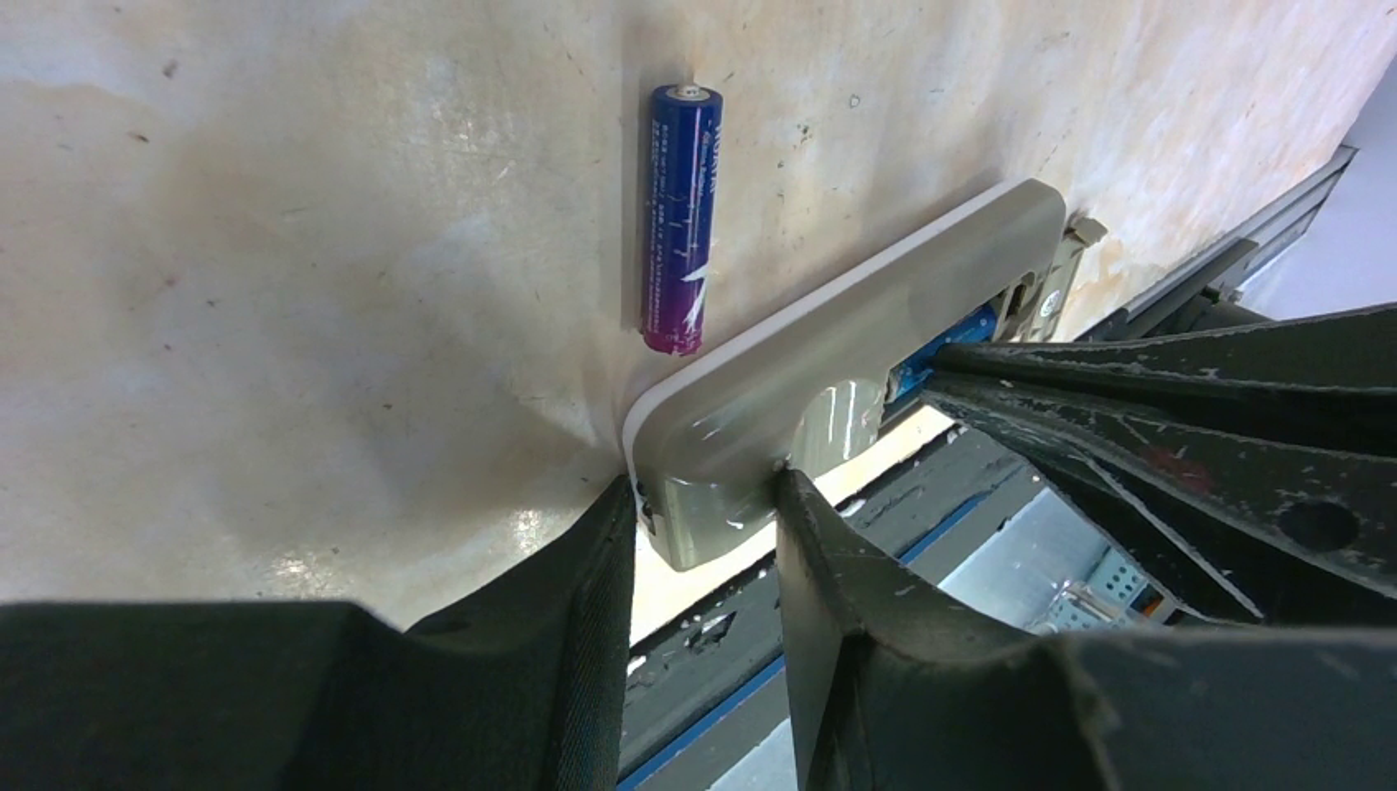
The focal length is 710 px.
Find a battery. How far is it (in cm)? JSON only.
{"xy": [686, 106], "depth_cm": 10.0}
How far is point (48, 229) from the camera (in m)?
0.067
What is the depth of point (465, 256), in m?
0.098
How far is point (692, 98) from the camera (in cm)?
10.1
